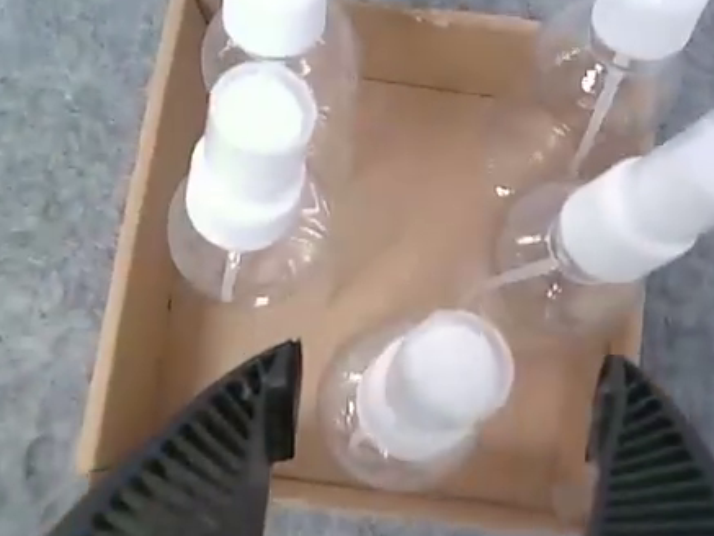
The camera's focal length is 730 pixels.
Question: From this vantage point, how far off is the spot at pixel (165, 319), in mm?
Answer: The camera sees the spot at pixel (165, 319) at a depth of 259 mm.

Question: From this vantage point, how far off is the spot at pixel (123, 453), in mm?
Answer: The camera sees the spot at pixel (123, 453) at a depth of 227 mm.

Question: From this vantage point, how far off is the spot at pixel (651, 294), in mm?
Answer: The camera sees the spot at pixel (651, 294) at a depth of 272 mm.

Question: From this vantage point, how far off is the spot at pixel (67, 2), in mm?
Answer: The camera sees the spot at pixel (67, 2) at a depth of 293 mm.

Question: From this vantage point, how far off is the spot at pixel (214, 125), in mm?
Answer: The camera sees the spot at pixel (214, 125) at a depth of 128 mm.

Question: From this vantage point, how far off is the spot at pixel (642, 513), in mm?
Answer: The camera sees the spot at pixel (642, 513) at a depth of 89 mm.

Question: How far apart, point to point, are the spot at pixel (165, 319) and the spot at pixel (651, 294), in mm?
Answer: Measured point to point, the spot at pixel (165, 319) and the spot at pixel (651, 294) are 177 mm apart.

